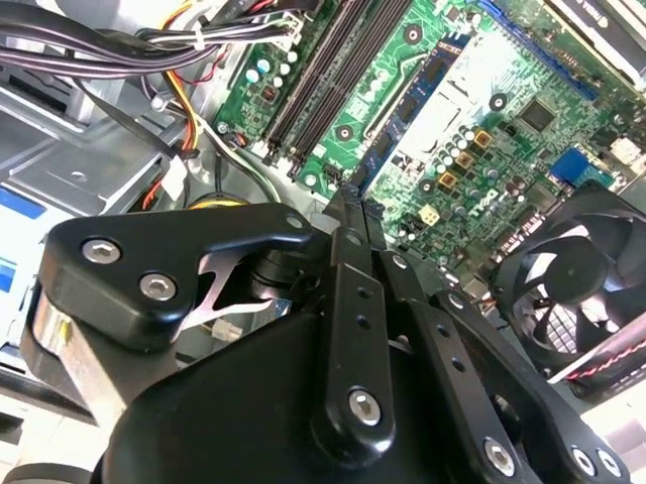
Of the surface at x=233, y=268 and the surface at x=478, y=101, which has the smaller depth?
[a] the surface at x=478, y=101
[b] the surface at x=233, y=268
b
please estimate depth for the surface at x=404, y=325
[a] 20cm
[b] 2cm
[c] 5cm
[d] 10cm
d
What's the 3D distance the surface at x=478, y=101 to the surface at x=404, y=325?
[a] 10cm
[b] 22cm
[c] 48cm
b
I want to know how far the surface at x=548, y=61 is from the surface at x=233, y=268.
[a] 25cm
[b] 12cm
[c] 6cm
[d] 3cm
a
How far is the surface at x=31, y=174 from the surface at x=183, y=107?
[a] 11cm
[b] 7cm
a
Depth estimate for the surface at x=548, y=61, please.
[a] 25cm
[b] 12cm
a
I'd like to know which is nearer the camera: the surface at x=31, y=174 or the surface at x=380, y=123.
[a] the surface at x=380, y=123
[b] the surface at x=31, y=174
b
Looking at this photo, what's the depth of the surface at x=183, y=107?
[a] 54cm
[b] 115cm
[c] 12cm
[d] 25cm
d
